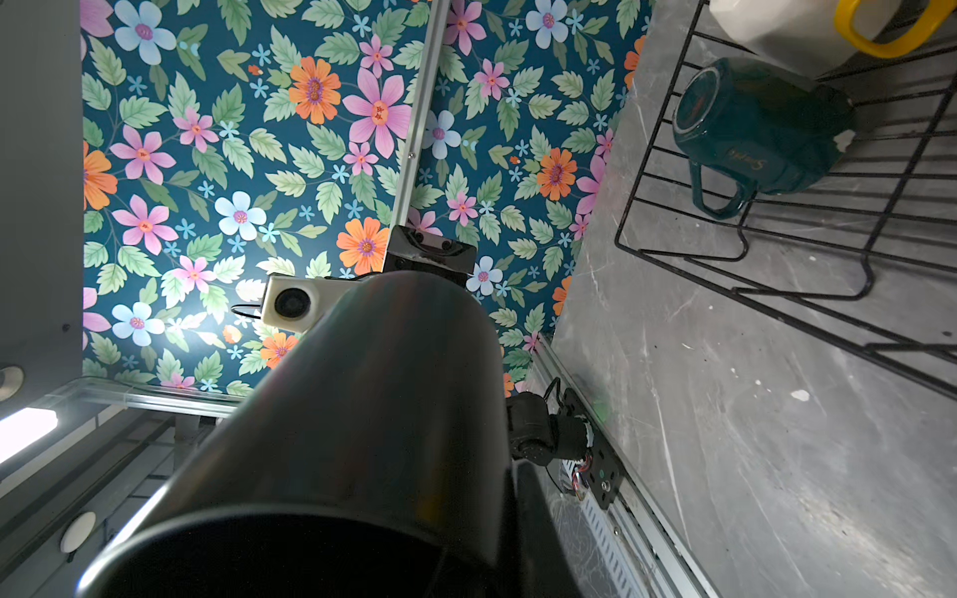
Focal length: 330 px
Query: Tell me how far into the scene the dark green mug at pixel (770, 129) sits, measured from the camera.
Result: roughly 10.0 inches
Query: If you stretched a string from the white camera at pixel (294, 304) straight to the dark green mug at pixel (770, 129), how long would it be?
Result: roughly 14.6 inches
